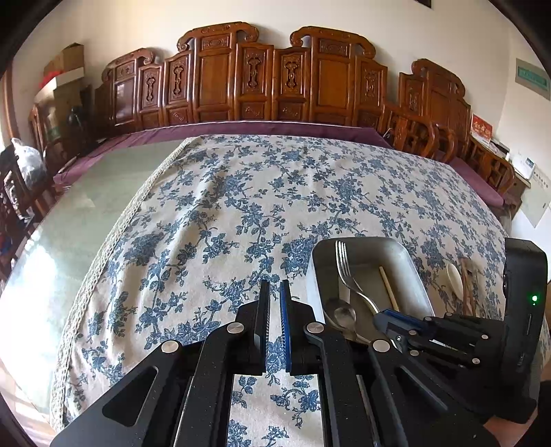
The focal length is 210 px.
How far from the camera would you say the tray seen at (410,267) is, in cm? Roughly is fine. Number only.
21
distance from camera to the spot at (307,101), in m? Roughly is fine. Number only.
1.05
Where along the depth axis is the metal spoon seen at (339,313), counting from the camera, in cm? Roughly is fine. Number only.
22
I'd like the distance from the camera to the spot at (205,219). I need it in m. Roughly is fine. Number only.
0.32
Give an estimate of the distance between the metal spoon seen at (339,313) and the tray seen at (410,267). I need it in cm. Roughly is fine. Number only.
10
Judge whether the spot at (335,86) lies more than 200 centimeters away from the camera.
No
